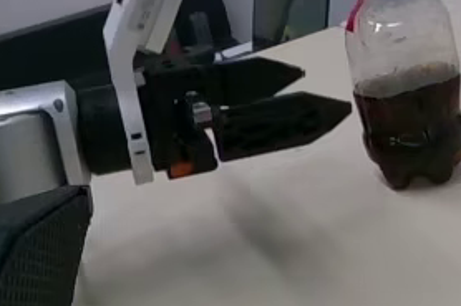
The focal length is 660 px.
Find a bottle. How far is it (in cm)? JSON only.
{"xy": [400, 32], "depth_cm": 36.8}
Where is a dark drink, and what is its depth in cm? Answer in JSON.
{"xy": [410, 109], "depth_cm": 37.9}
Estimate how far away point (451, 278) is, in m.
0.325
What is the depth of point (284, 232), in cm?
39.6
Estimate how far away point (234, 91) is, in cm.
38.2
